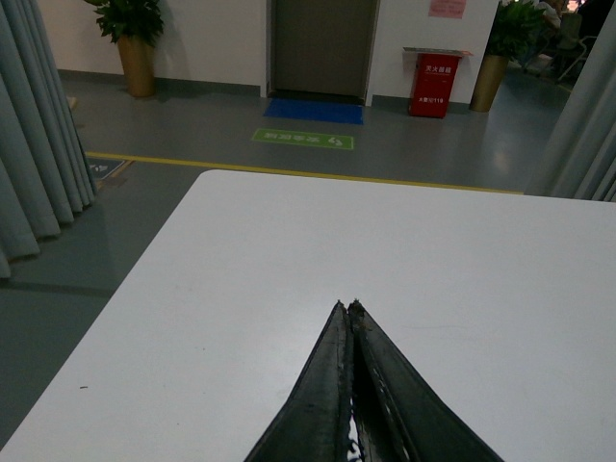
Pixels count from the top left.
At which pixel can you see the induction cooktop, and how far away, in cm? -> not in the image
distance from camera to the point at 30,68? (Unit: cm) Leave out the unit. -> 122.6
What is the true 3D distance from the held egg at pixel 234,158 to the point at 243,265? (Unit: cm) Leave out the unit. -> not in frame
